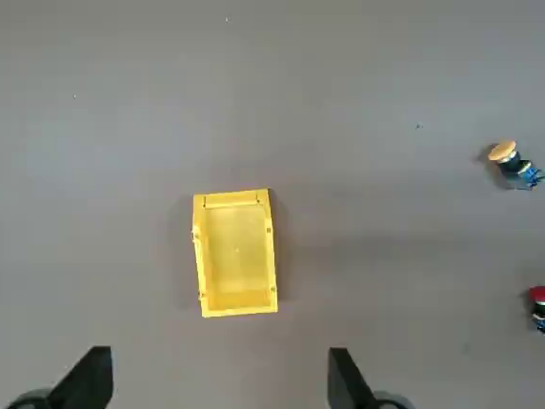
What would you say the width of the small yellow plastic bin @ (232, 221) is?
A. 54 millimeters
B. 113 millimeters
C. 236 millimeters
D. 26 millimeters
B. 113 millimeters
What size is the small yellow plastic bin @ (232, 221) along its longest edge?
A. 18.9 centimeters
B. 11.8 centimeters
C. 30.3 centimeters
A. 18.9 centimeters
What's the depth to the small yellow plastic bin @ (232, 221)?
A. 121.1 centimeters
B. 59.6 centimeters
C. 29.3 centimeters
B. 59.6 centimeters
